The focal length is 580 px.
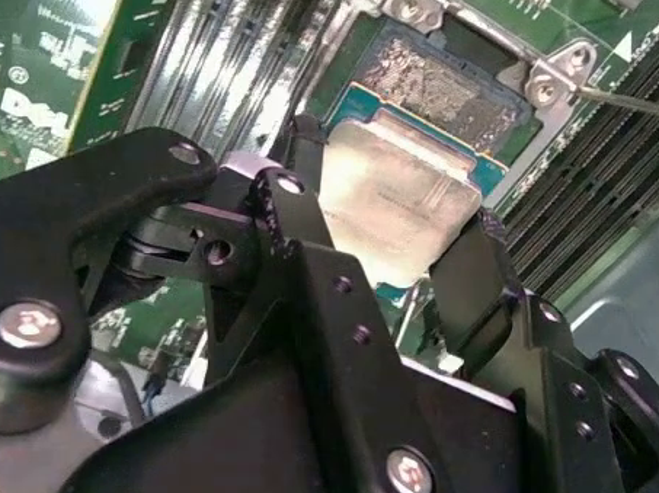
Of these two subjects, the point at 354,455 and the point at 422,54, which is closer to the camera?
the point at 354,455

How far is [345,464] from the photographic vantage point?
6.2 cm

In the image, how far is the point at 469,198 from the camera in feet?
0.47

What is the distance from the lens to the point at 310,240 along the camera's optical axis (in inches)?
3.87

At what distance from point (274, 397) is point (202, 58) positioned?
0.12 meters

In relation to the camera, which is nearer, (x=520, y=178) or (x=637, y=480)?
(x=637, y=480)

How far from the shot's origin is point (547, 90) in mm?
162

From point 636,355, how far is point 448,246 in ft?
0.27

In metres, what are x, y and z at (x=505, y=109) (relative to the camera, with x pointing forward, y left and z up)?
(0.166, -0.051, 0.040)

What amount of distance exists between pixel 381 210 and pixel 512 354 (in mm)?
52

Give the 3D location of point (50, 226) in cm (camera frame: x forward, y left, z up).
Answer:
(7.5, 3.6, 0.3)

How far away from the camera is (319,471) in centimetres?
6.6

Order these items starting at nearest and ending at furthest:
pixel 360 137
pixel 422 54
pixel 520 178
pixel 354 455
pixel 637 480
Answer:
pixel 354 455, pixel 637 480, pixel 360 137, pixel 422 54, pixel 520 178

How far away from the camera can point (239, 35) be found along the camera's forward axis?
159 mm

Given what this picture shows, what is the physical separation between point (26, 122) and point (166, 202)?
111mm

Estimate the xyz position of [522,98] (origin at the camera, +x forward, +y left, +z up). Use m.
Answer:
(0.165, -0.056, 0.043)

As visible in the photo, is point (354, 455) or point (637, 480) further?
point (637, 480)

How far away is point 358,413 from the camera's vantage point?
66 mm

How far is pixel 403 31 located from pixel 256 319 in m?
0.10

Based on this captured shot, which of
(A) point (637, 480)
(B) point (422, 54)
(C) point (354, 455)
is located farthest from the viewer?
(B) point (422, 54)

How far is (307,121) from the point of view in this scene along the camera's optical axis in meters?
0.14

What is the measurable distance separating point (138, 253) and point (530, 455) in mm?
69

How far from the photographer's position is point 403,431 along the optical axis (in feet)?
0.22
